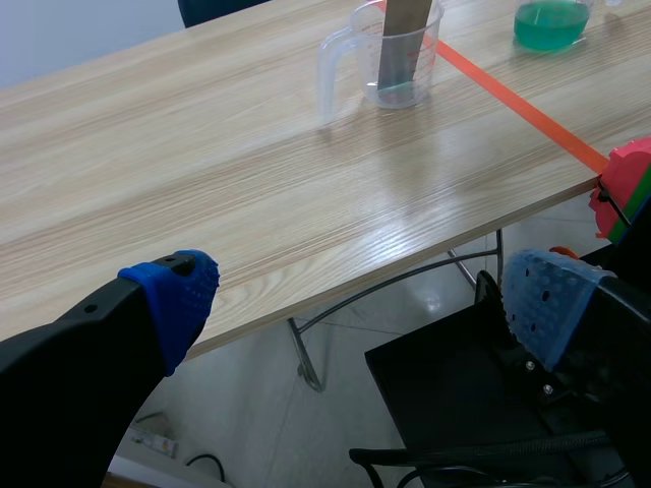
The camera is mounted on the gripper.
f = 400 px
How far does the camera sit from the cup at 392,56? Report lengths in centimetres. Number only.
37.8
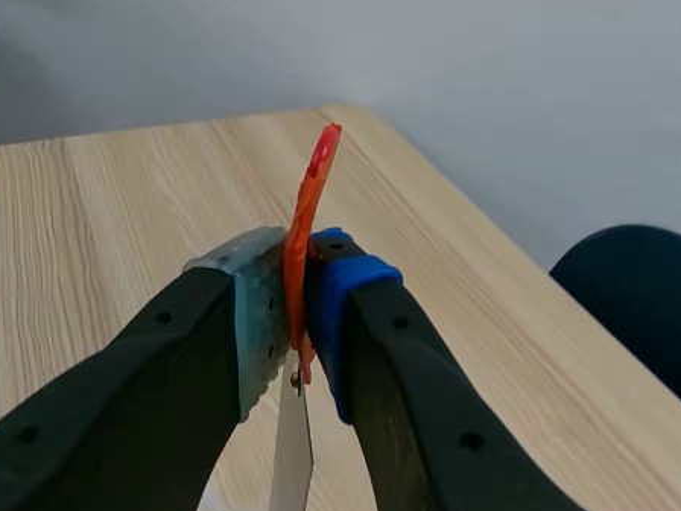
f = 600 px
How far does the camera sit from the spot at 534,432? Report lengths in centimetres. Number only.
45.0
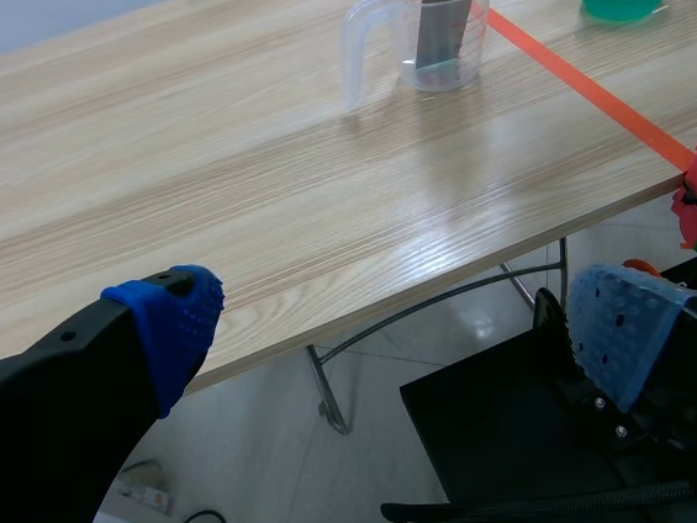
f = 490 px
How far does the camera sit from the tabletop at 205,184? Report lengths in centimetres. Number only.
41.4
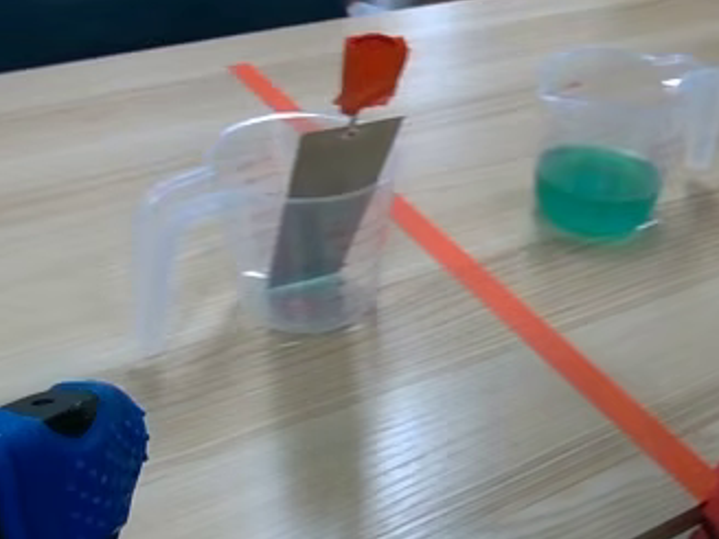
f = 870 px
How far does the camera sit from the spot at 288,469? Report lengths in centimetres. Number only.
36.6
